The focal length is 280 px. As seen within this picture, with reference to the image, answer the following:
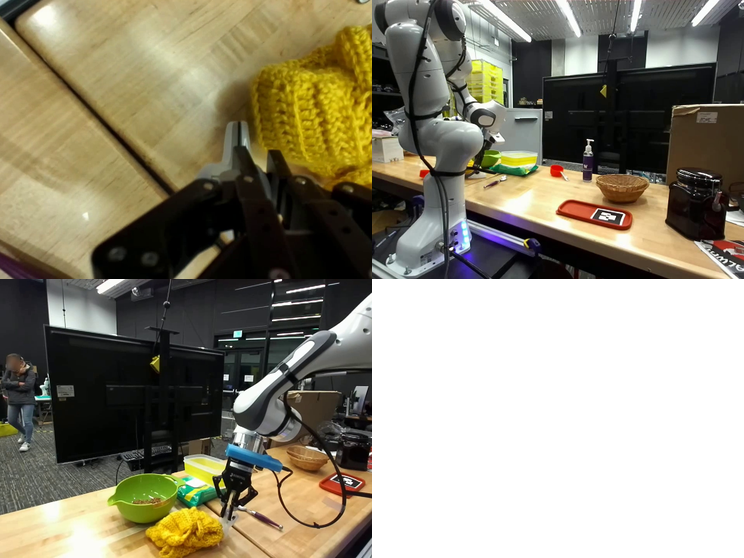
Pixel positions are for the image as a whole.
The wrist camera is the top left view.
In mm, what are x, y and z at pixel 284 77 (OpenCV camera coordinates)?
(58, -36, 163)

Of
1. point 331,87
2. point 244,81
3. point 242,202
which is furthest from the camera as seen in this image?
point 244,81

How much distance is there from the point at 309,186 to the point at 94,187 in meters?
0.15

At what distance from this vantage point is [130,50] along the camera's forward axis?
8.45 inches

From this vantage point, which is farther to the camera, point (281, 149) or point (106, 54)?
point (106, 54)

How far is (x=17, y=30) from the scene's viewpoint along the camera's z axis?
0.21m

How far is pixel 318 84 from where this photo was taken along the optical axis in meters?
0.16

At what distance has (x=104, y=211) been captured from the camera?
20.8 centimetres

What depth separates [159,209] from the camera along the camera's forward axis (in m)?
0.10

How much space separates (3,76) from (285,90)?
0.600 ft

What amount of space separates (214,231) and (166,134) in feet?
0.36

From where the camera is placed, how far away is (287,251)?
0.07 metres

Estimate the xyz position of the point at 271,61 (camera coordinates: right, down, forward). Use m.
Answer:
(0.071, -0.065, 0.231)

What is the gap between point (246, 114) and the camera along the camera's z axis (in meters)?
0.23

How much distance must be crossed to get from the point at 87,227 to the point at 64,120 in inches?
3.03

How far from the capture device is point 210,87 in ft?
0.73

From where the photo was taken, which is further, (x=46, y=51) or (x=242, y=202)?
(x=46, y=51)

